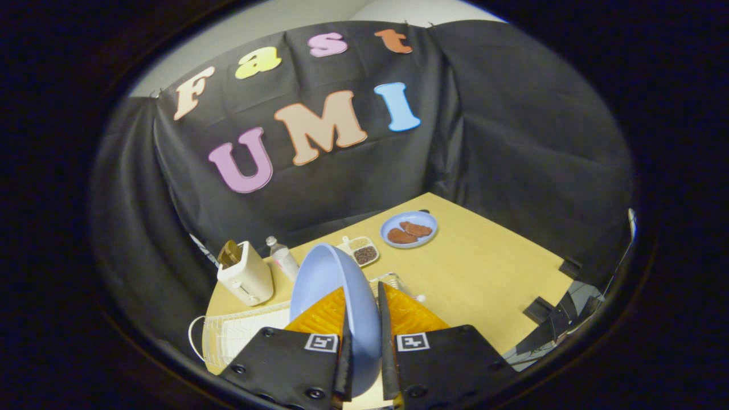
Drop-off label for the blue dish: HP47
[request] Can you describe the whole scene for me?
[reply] A gripper is holding a blue dish over a light yellow table with a few kitchen items on it. Behind the table hangs a black curtain decorated with large colourful letters that spell "Fast UMI". The view is round, with dark edges, as if through a fisheye lens.
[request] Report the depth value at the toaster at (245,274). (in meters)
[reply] 0.428 metres.
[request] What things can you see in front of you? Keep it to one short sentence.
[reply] I can see a toaster, a bottle, a blue plate in the gripper, another plate with brown food, a small white divided dish and colourful letters on a black curtain.
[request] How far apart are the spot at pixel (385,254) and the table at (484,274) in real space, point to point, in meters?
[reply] 0.317 metres.
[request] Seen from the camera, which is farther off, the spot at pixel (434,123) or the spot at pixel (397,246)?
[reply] The spot at pixel (434,123).
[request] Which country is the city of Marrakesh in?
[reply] Marrakesh is in Morocco.
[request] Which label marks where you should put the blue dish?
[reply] The blue dish should go to the spot labelled HP47.
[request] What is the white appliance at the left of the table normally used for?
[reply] Toasting slices of bread.
